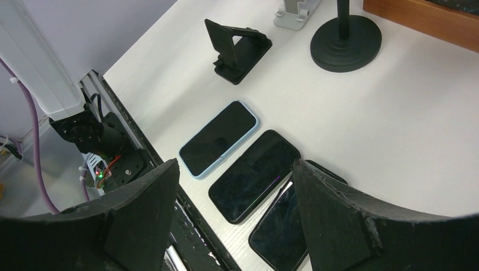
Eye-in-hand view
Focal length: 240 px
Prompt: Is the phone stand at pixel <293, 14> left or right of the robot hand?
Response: right

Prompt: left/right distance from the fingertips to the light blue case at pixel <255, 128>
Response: right: 3.0 centimetres

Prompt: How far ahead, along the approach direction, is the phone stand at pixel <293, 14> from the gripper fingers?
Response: about 40.4 centimetres

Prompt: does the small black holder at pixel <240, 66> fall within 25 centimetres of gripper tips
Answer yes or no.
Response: no

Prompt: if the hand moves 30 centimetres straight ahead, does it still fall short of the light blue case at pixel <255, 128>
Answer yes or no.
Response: no

